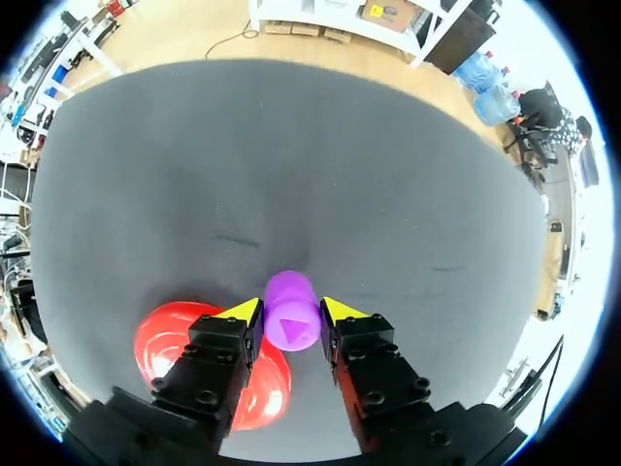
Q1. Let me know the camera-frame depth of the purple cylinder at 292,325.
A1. 10.6 cm

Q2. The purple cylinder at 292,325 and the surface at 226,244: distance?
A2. 8.9 cm

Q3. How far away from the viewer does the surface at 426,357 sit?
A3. 17.4 cm

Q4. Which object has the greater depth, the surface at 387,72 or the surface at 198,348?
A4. the surface at 387,72

